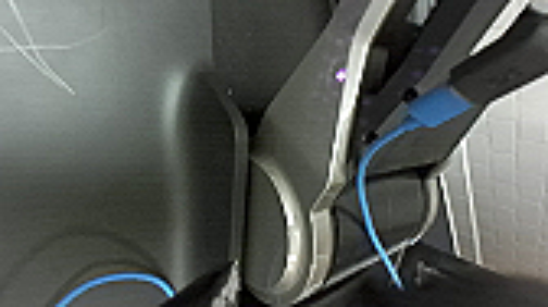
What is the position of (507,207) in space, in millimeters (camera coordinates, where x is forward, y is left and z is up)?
(1270, -1035, -201)

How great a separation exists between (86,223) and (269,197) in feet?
0.383

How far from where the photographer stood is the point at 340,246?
188mm

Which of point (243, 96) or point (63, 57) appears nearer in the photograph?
point (63, 57)

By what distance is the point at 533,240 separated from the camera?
127.6cm

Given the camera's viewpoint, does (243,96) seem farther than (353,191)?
Yes

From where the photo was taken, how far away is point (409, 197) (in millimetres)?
237

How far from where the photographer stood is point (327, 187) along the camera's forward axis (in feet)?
0.547

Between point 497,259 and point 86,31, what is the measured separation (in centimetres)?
197.8

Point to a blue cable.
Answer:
(363, 184)

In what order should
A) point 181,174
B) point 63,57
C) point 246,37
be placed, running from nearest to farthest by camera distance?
point 63,57 < point 181,174 < point 246,37

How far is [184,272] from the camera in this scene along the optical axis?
224 mm

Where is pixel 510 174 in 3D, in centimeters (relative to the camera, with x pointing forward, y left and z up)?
(115.3, -95.3, -5.3)

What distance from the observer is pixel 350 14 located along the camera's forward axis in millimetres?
161

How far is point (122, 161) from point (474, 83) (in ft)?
0.633

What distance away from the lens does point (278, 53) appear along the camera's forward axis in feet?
0.994

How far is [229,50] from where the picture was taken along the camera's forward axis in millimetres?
269

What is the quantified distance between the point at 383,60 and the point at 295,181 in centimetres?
8.8
